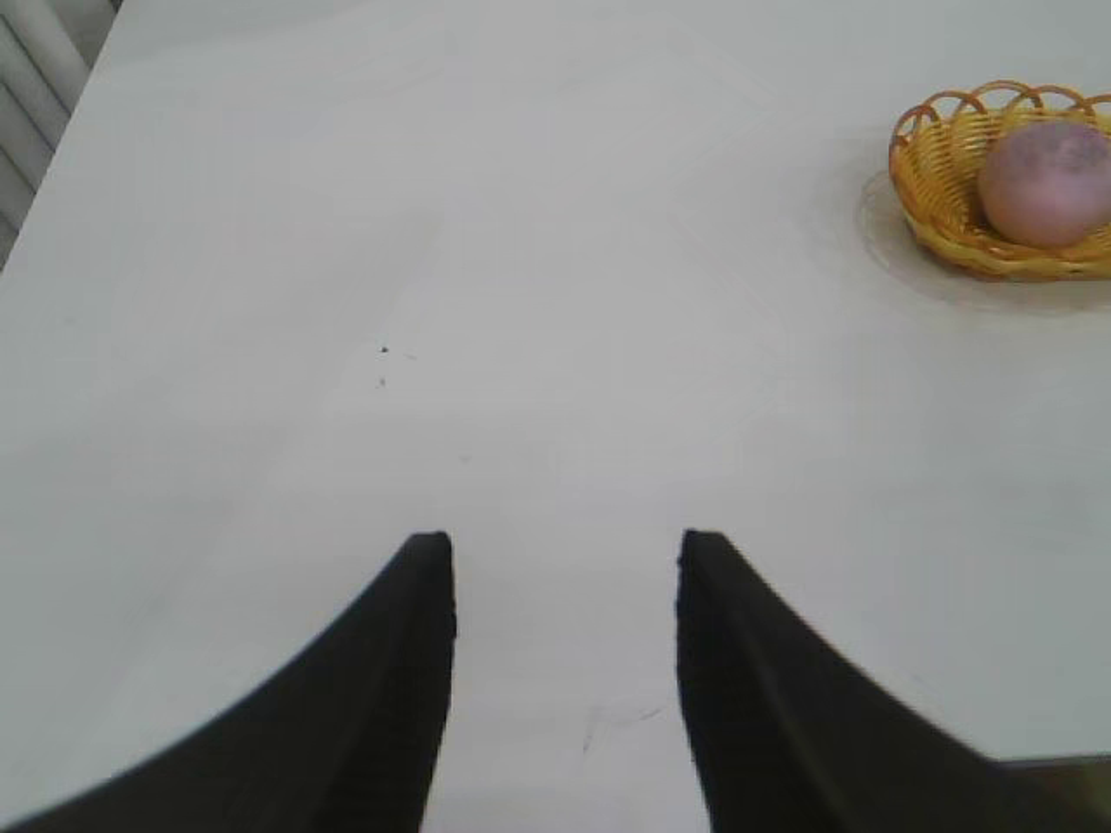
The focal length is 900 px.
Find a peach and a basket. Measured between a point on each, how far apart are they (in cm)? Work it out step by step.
Peach: at (1045, 179), depth ≈ 41.2 cm
Basket: at (936, 207), depth ≈ 44.5 cm
Difference in the image plane ≈ 3.6 cm
Depth difference = 44.5 − 41.2 = 3.3 cm
Total distance = √(difference in the image plane² + depth difference²) = √(3.6² + 3.3²) = 4.9 cm
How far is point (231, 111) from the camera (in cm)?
51.4
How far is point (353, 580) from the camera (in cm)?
35.1
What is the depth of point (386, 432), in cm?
39.1
